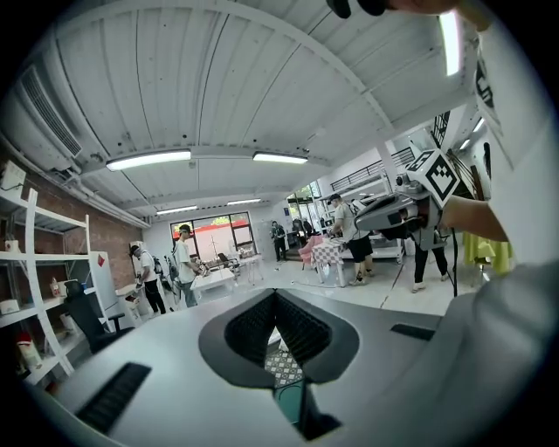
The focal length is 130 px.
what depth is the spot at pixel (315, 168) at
That's 3.758 metres.
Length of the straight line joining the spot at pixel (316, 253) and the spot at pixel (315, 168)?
Roughly 2.667 metres.
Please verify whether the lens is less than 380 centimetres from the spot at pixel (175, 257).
Yep
